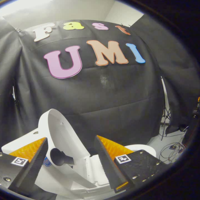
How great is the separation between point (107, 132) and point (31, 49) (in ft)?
3.64

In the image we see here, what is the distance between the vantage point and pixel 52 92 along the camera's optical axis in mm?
613

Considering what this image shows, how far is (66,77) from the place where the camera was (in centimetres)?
64.5

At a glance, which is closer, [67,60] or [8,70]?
[8,70]

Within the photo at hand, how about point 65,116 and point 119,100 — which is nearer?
point 65,116

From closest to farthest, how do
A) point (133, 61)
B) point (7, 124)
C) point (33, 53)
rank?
1. point (7, 124)
2. point (33, 53)
3. point (133, 61)

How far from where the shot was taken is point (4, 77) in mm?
329

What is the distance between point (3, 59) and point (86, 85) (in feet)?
2.32

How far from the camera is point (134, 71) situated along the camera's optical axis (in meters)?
0.83

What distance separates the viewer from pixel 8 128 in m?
0.33

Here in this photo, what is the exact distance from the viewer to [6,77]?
0.35 m

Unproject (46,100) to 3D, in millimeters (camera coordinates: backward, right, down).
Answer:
(-598, -397, -4)

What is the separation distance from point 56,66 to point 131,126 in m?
0.88

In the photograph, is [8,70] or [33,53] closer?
[8,70]

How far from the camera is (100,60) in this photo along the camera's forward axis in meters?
0.72

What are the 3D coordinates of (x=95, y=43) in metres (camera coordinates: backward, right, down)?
(-0.716, 0.004, -0.609)

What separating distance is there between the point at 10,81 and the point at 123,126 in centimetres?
101.2

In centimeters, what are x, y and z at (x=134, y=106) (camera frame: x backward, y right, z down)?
(-79.3, 31.9, 6.2)

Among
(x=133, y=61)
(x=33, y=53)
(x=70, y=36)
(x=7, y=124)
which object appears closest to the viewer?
(x=7, y=124)

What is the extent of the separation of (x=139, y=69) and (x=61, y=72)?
0.77 meters

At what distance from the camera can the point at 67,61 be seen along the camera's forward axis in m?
0.65

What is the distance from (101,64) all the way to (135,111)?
54.8cm

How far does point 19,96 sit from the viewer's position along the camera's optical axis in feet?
1.58
